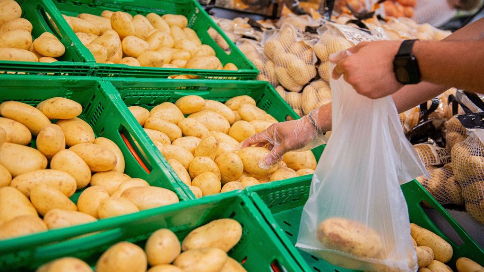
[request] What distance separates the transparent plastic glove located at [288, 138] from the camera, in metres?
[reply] Roughly 0.953 metres
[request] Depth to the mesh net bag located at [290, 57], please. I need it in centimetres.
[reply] Roughly 135.8 centimetres
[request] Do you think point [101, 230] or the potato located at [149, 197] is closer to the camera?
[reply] Point [101, 230]
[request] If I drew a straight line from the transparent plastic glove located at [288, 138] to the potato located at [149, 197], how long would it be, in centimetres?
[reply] Roughly 34.6 centimetres
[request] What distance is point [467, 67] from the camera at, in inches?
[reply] Roughly 24.8 inches
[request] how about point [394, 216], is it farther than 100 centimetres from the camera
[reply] No
